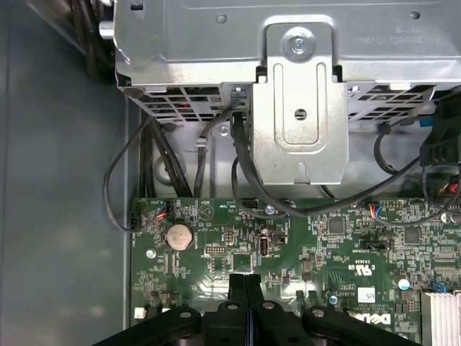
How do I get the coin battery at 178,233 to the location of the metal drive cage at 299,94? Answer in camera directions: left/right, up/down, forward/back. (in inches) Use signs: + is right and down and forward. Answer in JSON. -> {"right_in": 2.9, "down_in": -3.4, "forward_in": -3.0}
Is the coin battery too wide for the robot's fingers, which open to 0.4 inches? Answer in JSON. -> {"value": true}
